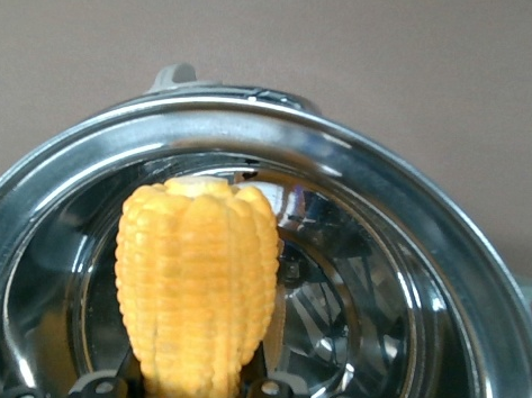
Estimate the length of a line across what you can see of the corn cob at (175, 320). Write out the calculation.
Physical size ~ 4.4 cm
Edge pixels: (123, 320), (271, 320)
Size in pixels = 271 - 123 = 148 px
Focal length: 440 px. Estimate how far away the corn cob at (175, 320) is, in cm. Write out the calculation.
Distance = focal length * physical size / size in pixels = 440 * 4.4 / 148 = 13.1 cm
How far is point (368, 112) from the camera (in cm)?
27.3
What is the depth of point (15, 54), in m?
0.314
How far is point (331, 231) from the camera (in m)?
0.228
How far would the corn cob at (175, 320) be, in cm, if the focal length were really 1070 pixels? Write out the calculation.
Distance = focal length * physical size / size in pixels = 1070 * 4.4 / 148 = 31.8 cm
